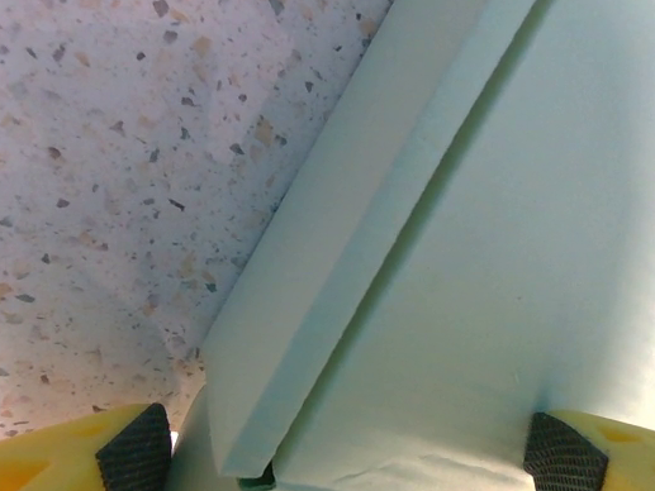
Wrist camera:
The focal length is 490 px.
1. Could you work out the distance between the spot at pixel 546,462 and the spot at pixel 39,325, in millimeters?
roughly 94 millimeters
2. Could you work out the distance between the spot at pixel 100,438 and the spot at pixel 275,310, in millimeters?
roughly 34 millimeters
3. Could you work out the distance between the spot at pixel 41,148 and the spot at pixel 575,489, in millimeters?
roughly 102 millimeters
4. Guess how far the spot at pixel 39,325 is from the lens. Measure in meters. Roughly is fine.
roughly 0.09 meters
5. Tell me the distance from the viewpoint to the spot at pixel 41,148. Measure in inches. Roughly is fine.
roughly 3 inches
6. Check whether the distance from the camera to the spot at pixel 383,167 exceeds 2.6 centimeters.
yep
